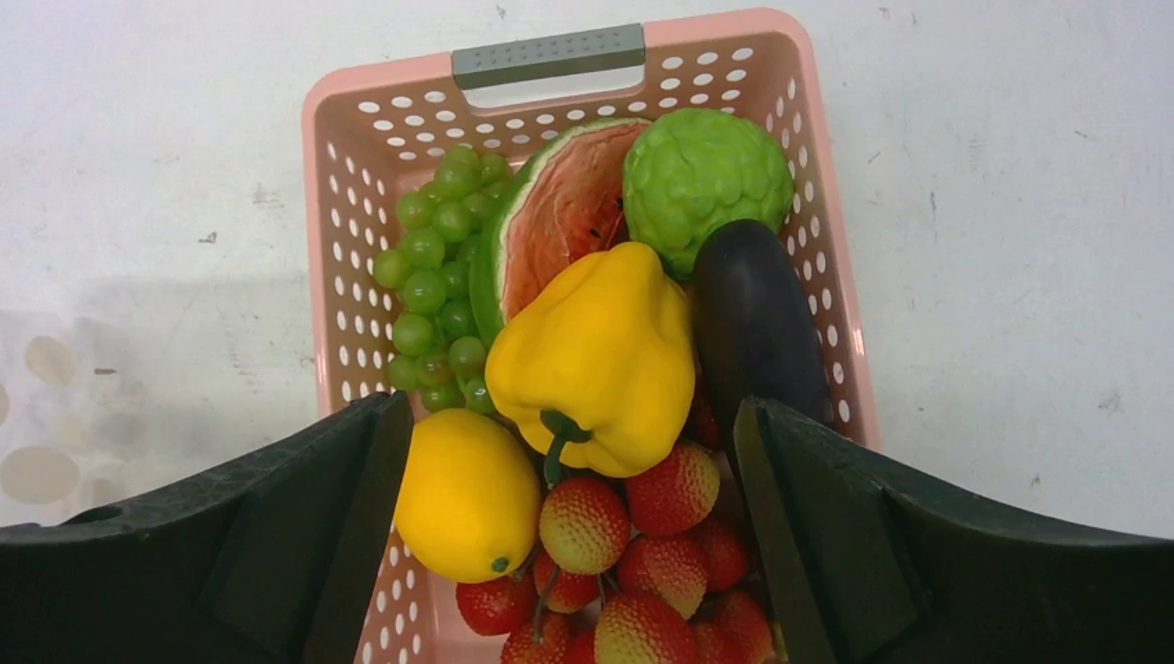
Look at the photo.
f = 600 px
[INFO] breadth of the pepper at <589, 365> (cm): 8.1
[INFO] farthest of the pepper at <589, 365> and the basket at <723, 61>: basket
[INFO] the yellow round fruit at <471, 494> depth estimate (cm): 23.3
